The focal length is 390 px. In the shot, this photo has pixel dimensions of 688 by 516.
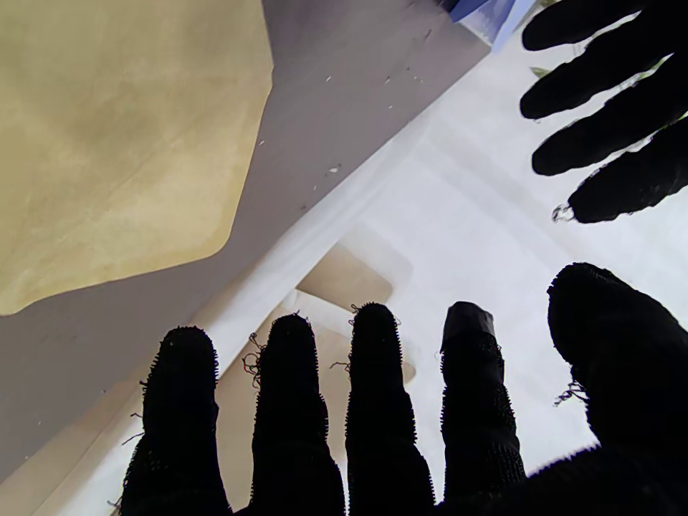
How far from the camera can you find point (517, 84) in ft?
2.378

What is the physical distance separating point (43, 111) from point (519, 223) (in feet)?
2.108

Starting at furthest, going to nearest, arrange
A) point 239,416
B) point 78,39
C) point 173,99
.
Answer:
point 239,416, point 173,99, point 78,39

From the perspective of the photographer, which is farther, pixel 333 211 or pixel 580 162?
pixel 333 211

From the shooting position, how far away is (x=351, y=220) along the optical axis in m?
0.611

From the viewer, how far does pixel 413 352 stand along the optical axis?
568mm

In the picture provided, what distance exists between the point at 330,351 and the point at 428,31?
413 millimetres

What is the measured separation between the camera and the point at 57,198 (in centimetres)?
16.4

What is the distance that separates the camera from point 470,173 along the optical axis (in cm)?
65.6

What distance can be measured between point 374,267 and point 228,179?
1.171 ft

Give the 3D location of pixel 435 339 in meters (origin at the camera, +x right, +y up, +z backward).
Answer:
(0.137, -0.121, -0.574)

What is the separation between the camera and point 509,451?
0.093m

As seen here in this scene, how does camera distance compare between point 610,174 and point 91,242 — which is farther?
point 91,242

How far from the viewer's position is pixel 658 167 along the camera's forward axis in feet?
0.432

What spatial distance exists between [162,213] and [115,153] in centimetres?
7.0

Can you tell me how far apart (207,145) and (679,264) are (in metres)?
0.800

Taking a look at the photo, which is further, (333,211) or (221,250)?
(333,211)

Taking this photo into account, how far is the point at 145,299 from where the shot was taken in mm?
322

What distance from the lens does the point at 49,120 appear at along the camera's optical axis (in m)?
0.134

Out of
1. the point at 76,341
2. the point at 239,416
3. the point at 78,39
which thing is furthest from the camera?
the point at 239,416

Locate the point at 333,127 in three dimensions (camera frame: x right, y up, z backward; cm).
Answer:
(-0.8, 11.4, -34.5)

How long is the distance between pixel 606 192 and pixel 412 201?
494mm

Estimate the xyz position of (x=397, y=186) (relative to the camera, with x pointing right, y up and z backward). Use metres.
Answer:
(0.089, 0.116, -0.634)
